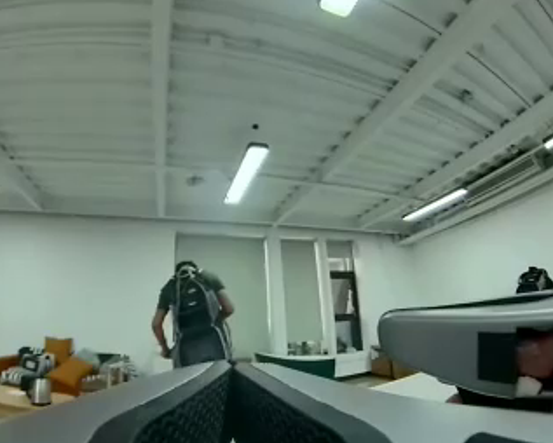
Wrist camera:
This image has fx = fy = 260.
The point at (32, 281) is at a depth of 109.2 inches.
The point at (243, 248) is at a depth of 176.5 inches.
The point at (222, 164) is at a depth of 118.3 inches.
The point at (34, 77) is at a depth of 55.2 inches.
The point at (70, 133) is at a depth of 82.1 inches.
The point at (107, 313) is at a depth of 123.3 inches.
